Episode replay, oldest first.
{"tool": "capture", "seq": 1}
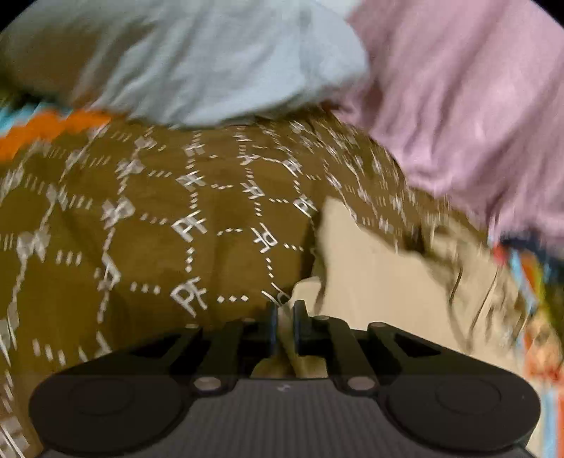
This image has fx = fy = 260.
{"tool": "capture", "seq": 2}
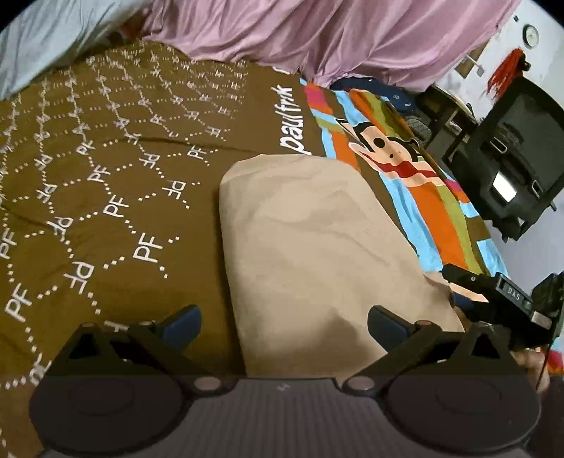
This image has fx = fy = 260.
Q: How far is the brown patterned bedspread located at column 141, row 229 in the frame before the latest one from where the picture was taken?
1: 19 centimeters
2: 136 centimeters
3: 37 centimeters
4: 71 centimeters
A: 1
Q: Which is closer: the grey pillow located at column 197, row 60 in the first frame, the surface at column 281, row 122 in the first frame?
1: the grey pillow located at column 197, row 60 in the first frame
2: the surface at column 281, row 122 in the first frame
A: 1
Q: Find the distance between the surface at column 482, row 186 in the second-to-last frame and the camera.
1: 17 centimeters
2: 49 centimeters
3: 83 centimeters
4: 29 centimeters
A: 3
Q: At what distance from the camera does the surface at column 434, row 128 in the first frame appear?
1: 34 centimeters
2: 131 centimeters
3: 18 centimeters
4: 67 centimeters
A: 4
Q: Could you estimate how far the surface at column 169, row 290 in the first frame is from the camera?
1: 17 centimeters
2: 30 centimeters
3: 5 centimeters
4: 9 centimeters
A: 1
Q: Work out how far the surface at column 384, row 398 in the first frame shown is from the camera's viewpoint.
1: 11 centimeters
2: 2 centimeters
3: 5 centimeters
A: 3
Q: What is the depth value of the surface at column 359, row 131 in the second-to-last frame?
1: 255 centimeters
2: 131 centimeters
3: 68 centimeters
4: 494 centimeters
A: 3
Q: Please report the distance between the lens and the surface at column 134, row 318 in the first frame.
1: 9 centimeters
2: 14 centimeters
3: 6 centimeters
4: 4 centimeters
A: 2
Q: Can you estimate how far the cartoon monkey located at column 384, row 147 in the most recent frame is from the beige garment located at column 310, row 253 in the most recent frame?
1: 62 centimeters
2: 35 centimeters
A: 1
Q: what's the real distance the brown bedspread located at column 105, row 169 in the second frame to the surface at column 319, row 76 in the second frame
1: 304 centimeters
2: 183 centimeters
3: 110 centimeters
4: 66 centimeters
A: 3
